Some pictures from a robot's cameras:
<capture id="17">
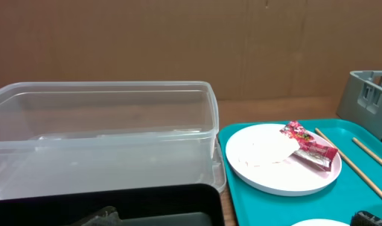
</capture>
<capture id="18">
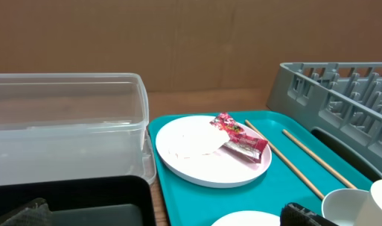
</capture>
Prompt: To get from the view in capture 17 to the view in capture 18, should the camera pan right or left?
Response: Right.

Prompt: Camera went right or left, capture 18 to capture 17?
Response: Left.

